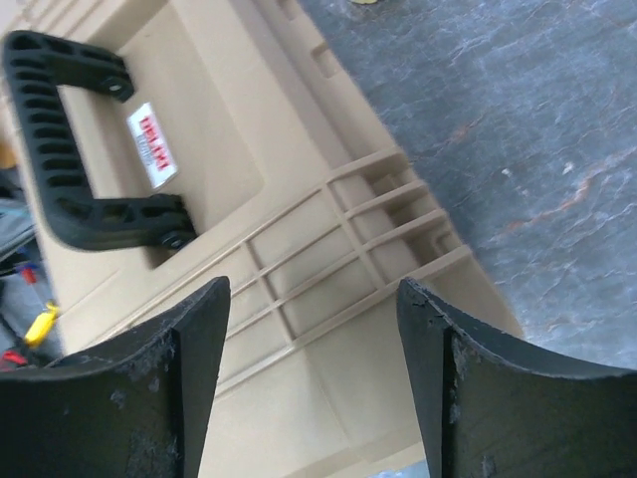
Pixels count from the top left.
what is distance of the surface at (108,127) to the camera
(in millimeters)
Around 245 mm
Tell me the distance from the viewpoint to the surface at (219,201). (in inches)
Around 8.3 in
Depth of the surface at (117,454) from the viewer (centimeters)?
Around 6.7 cm
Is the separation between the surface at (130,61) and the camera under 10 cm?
No
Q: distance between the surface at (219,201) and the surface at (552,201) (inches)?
Around 11.1 in
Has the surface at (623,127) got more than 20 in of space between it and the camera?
No
